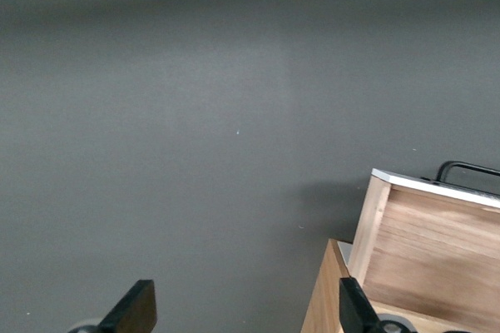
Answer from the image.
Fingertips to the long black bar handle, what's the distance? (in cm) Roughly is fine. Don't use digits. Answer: Thirty-five centimetres.
